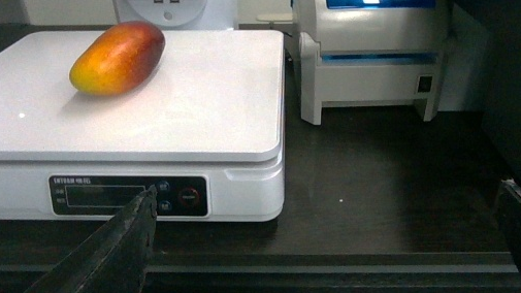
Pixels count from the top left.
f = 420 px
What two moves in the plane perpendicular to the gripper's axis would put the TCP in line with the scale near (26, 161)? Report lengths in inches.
left 8.8, down 5.4
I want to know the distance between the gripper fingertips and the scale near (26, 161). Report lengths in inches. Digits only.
12.8
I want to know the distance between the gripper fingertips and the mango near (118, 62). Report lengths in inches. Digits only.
13.1
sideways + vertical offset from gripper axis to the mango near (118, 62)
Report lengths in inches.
left 6.5, down 3.4
